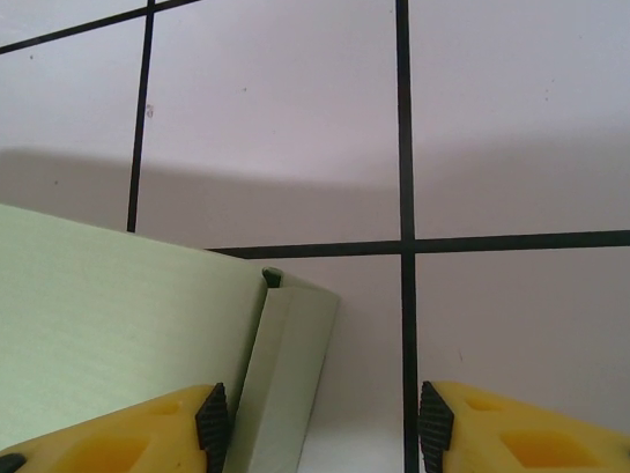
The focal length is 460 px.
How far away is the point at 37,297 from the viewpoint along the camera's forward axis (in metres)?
0.120

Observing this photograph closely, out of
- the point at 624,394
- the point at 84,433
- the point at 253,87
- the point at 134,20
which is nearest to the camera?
the point at 84,433

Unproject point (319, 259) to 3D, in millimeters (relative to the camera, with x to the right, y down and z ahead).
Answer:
(1, 7, 138)

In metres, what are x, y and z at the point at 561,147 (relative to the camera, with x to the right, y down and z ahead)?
(0.065, -0.023, 0.120)

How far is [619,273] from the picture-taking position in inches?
4.36

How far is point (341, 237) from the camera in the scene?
13.7 cm

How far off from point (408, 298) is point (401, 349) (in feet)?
0.046

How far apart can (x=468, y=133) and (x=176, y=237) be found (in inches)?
3.96

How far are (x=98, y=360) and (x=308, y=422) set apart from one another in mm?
59

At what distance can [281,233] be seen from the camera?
144 millimetres

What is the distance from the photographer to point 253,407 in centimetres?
9.8

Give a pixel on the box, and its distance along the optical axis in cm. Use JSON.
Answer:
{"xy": [82, 304], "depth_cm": 11.5}

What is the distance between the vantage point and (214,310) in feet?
0.337

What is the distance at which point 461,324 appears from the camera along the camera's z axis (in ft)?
0.398

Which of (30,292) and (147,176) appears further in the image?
(147,176)

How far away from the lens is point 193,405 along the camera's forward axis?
0.080m

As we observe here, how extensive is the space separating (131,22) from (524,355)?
18.7 centimetres

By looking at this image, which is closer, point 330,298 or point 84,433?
point 84,433
